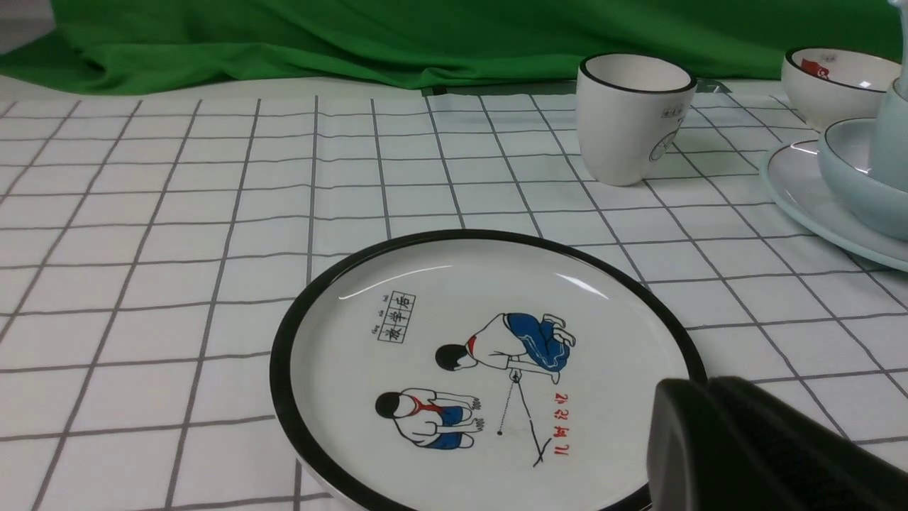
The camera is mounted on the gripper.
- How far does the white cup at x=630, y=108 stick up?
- I'd say 7.9 centimeters.
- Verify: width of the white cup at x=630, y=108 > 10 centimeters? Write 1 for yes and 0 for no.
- 0
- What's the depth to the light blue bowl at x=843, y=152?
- The light blue bowl at x=843, y=152 sits about 45.4 centimeters away.
